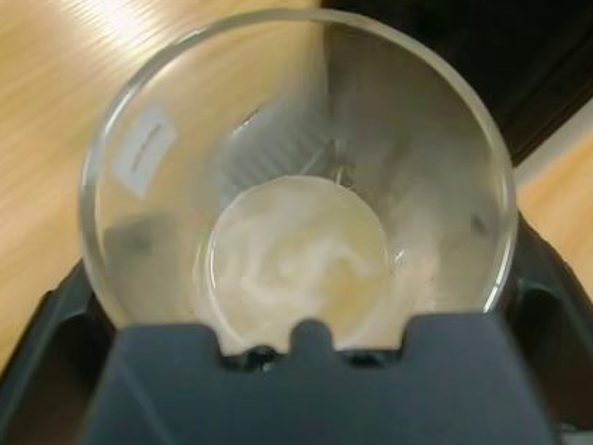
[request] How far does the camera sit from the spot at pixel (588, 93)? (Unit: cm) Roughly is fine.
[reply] around 11 centimeters
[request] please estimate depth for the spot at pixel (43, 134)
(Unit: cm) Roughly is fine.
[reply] around 19 centimeters
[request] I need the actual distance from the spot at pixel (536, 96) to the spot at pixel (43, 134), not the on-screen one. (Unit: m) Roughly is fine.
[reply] around 0.19 meters
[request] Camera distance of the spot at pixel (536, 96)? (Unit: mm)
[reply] around 110 millimeters
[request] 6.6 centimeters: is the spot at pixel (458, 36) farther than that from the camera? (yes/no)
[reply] yes
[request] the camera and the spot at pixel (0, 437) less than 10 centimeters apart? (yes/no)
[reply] yes
